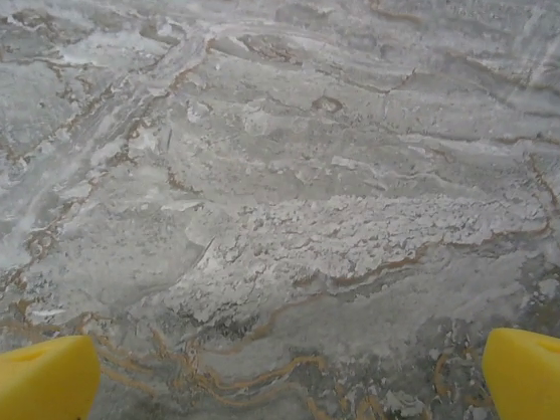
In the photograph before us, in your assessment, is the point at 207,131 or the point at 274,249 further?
the point at 207,131

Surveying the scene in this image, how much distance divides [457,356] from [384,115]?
4.40 inches

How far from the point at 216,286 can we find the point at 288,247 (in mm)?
30

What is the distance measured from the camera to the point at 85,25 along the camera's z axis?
8.63 inches

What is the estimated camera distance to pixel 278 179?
0.165 metres

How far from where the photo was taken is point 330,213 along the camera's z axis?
15.7cm

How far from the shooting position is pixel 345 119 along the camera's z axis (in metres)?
0.186

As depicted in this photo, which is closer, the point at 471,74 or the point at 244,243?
the point at 244,243

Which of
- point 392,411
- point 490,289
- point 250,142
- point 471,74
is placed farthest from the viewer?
point 471,74

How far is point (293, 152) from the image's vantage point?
17.4 centimetres

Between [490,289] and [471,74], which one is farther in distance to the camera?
[471,74]

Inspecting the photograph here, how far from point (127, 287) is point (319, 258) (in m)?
0.069

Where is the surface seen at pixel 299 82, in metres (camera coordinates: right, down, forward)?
(0.010, -0.065, 0.198)

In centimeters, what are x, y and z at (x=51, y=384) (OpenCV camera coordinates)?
(-4.5, 3.5, 7.9)

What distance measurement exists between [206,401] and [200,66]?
157 mm

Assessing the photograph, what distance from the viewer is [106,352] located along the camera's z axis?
0.127m

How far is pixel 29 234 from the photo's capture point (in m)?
0.149

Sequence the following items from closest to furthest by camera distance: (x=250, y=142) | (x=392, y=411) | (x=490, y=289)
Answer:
1. (x=392, y=411)
2. (x=490, y=289)
3. (x=250, y=142)

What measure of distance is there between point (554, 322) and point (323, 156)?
0.107 m

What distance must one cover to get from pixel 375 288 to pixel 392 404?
38 millimetres

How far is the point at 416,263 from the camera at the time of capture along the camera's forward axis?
0.480ft

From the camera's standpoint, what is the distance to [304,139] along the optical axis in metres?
0.178

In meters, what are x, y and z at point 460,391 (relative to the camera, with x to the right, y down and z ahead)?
(0.057, 0.057, 0.123)
